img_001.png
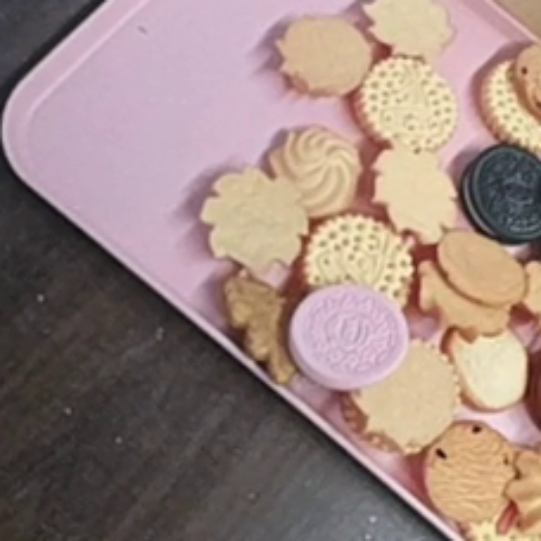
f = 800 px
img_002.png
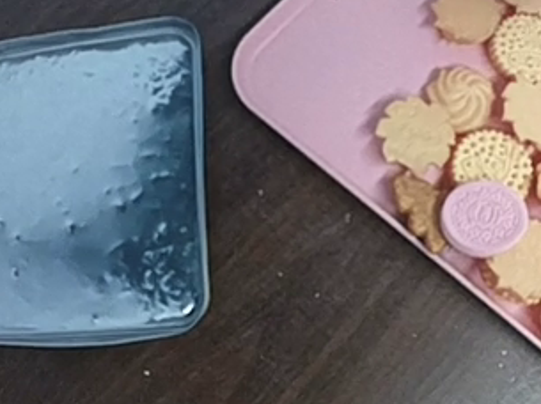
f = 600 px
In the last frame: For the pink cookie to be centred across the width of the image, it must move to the left.
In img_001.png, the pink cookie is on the right.
